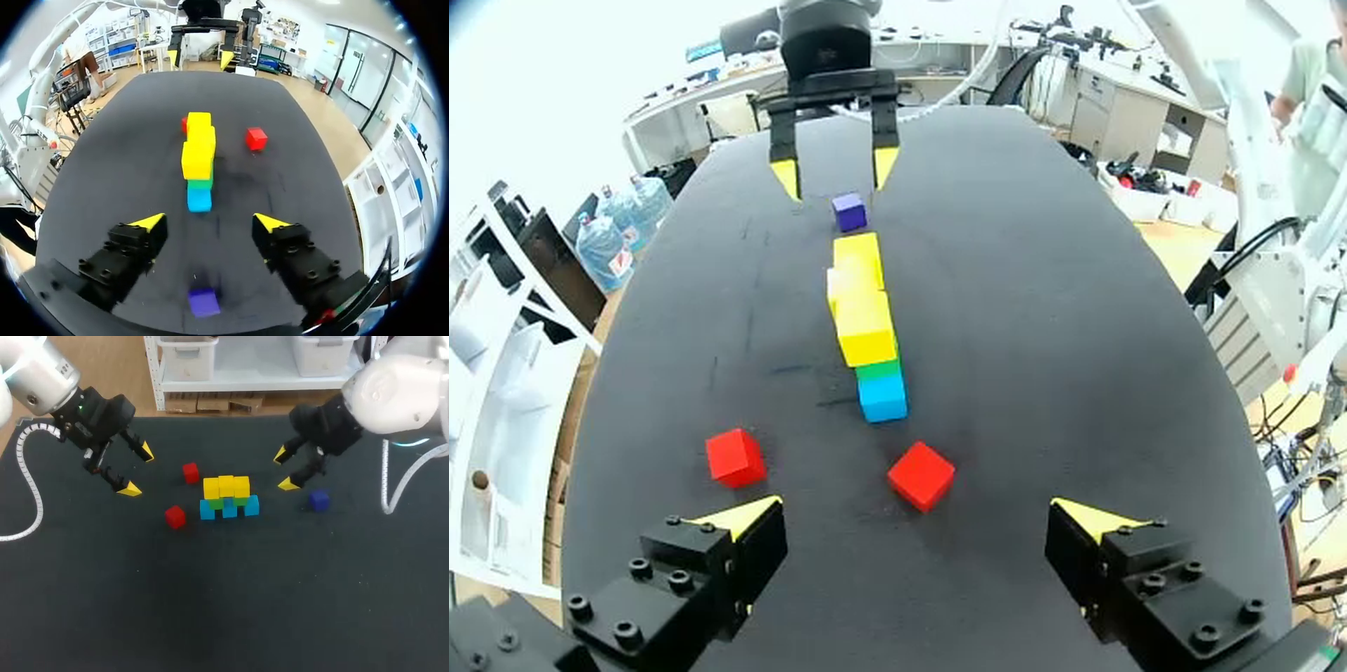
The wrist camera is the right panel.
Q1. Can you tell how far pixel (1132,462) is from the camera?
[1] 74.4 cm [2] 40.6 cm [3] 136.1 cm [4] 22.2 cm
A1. [4] 22.2 cm

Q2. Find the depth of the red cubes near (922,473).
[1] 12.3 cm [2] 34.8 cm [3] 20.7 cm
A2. [3] 20.7 cm

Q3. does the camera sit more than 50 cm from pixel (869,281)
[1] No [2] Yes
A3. [1] No

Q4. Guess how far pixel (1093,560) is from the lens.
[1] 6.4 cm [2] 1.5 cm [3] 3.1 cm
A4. [1] 6.4 cm

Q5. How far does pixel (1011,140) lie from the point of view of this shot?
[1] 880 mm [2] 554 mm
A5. [2] 554 mm

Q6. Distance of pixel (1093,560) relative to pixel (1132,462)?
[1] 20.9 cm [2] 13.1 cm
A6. [1] 20.9 cm

